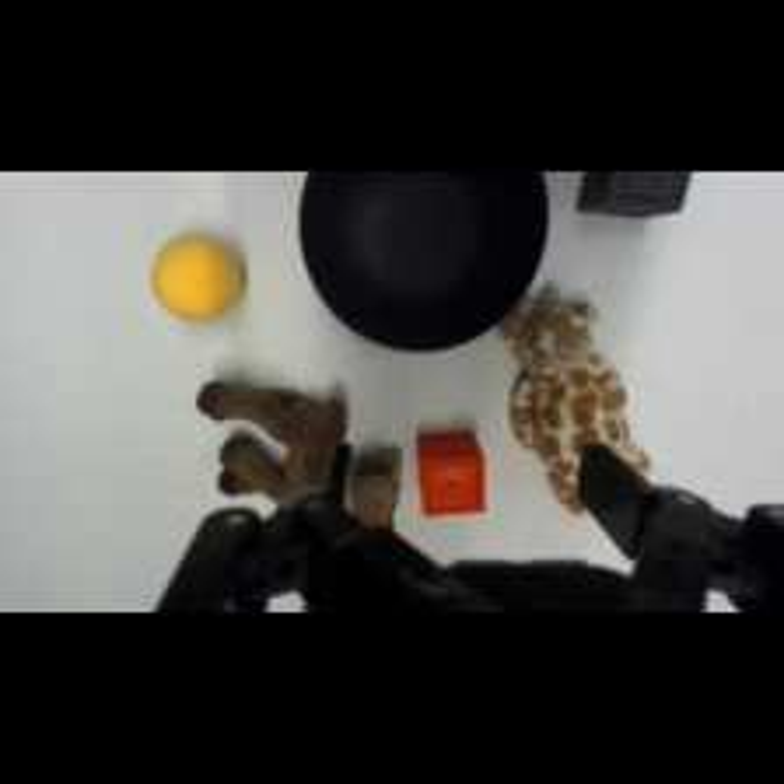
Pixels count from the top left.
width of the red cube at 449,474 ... 55 mm.
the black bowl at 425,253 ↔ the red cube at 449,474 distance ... 194 mm.
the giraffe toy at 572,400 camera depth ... 352 mm.
